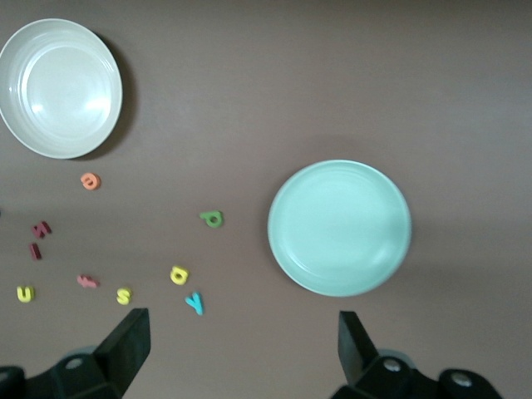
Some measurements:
Does the direction the gripper faces take it within 50 mm of the green plate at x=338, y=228? -> No
What is the depth gap between the gripper fingertips and the green plate, along the approach direction only, in millimetres? -> Looks like 317 mm.
